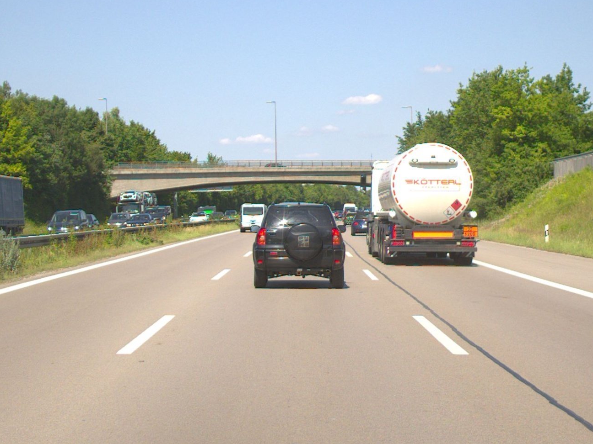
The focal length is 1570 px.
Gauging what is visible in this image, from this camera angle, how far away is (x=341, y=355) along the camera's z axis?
16133 millimetres

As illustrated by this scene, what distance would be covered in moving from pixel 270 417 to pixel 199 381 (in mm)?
2507

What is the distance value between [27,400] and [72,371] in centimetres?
229

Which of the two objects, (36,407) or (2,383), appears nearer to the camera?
(36,407)

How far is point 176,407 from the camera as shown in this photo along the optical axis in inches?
474

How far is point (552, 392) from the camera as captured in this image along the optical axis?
13.1 meters

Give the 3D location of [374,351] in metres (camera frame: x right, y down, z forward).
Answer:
(0.83, 1.39, 16.84)

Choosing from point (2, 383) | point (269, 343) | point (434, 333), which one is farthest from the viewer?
point (434, 333)

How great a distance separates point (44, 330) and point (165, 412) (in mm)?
8117

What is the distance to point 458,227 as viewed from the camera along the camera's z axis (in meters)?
43.0

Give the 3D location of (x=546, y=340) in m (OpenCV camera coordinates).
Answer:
(2.93, 1.39, 18.35)

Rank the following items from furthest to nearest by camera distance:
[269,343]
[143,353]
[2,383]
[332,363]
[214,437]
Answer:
[269,343] > [143,353] > [332,363] > [2,383] > [214,437]

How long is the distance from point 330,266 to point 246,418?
1726 centimetres

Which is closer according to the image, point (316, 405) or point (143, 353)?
point (316, 405)

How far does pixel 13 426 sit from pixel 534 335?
31.3 ft

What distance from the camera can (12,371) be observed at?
48.2 feet

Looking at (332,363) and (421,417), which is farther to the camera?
(332,363)

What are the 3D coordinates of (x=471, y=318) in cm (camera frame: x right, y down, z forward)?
(249, 136, 2229)

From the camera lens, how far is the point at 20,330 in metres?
19.3

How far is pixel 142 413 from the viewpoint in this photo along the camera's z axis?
1162cm

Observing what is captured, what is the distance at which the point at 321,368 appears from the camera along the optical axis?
1503cm

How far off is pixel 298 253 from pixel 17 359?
42.5 ft

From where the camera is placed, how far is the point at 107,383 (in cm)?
1368
